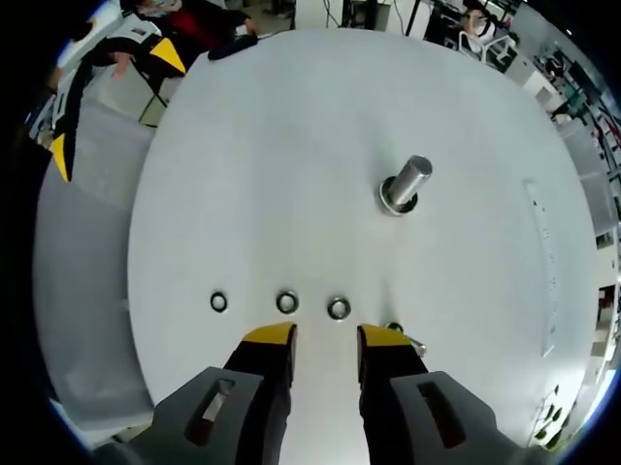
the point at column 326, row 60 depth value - 241 millimeters.
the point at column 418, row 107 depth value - 213 millimeters.
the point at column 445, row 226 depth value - 175 millimeters.
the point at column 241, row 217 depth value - 181 millimeters.
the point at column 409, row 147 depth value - 196 millimeters.
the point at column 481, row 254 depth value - 168 millimeters.
